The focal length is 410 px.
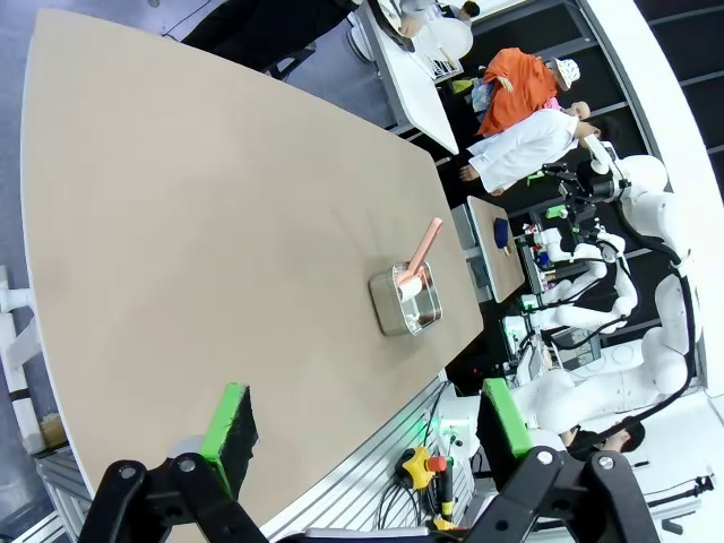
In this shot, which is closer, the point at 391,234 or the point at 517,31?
the point at 391,234

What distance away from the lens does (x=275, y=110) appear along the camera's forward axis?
1.998ft

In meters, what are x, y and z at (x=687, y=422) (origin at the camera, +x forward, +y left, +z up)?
(2.838, -3.109, -1.372)

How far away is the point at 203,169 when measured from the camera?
45.0cm

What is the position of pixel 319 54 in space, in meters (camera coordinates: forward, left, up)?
(2.606, 0.283, 1.575)

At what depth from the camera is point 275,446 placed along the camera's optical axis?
43.0cm

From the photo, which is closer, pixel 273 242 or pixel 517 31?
pixel 273 242

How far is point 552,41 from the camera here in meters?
3.590

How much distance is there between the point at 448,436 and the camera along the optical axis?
109.2 centimetres

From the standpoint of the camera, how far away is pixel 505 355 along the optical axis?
79.92 inches

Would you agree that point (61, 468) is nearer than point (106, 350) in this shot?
No

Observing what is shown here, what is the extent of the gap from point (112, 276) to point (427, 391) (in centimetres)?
95.0

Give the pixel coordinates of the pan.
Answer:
(406, 303)

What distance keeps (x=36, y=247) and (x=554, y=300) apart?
2815mm

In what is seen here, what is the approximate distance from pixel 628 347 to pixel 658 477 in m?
1.803

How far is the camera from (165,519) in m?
0.092

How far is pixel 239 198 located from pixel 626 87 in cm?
440.1

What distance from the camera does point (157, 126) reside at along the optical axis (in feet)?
1.319
